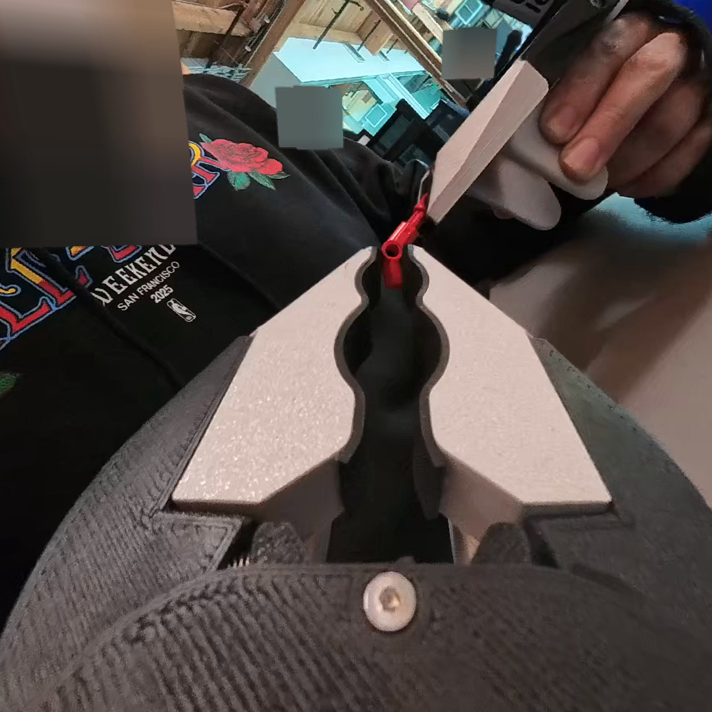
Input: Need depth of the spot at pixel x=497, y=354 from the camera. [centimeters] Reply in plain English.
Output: The spot at pixel x=497, y=354 sits 8.9 cm from the camera.
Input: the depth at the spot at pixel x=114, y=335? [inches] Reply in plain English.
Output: Relative to the camera, the spot at pixel x=114, y=335 sits at a depth of 9.2 in.
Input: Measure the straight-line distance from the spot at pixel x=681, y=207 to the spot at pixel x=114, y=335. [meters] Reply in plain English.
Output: The segment joining the spot at pixel x=681, y=207 and the spot at pixel x=114, y=335 has a length of 0.286 m.
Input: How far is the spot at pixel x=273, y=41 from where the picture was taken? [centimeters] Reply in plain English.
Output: The spot at pixel x=273, y=41 lies at roughly 417.3 cm from the camera.
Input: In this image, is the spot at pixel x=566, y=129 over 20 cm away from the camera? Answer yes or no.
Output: No.
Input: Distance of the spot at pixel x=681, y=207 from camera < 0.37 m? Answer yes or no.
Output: Yes.
